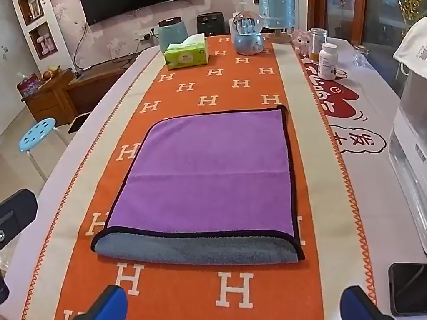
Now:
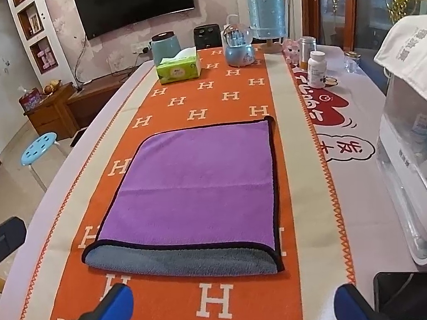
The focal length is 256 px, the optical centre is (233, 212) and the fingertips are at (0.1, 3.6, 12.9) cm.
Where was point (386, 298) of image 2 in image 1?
[398, 288]
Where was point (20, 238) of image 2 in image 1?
[31, 214]
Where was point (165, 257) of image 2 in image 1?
[182, 245]
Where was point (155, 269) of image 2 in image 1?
[171, 258]
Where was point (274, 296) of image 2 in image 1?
[295, 285]
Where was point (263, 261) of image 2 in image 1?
[284, 250]
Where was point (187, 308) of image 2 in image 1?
[206, 298]
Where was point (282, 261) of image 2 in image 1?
[302, 249]
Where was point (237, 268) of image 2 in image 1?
[258, 257]
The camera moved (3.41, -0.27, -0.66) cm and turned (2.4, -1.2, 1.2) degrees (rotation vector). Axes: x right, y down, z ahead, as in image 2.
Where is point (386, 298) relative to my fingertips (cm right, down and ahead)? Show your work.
Same point in image 1: (398, 288)
Lens distortion: too large to triangulate
Depth ≈ 27.1 cm
Right of the camera ≈ 19.5 cm
Down from the camera ≈ 11.0 cm
Offset = (right, down, depth) - fingertips = (19.5, 11.0, 27.1) - (0.1, 3.6, 12.9) = (19.4, 7.4, 14.2) cm
If I closed now, would that point be between the fingertips? no
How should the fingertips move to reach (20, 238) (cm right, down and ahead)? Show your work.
Same point in image 1: (31, 214)
Lens distortion: too large to triangulate
Depth ≈ 11.9 cm
Right of the camera ≈ -13.5 cm
Down from the camera ≈ 1.6 cm
Offset = (right, down, depth) - fingertips = (-13.5, 1.6, 11.9) - (0.1, 3.6, 12.9) = (-13.6, -2.0, -1.0) cm
If I closed now, would that point be between the fingertips? no
